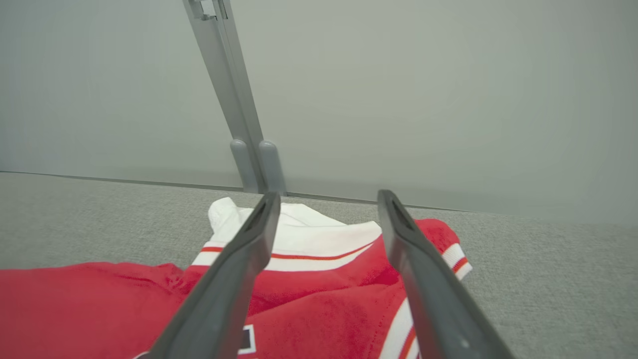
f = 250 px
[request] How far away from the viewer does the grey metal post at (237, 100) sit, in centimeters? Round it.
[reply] About 48 cm.
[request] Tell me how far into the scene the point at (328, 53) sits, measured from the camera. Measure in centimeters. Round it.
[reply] About 38 cm.
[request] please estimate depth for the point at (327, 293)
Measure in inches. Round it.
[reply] About 6 in.
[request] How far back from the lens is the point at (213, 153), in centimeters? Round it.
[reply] About 59 cm.
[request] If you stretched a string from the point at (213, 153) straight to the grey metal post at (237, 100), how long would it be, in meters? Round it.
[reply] About 0.17 m.
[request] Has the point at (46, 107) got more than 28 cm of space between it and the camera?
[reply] Yep.
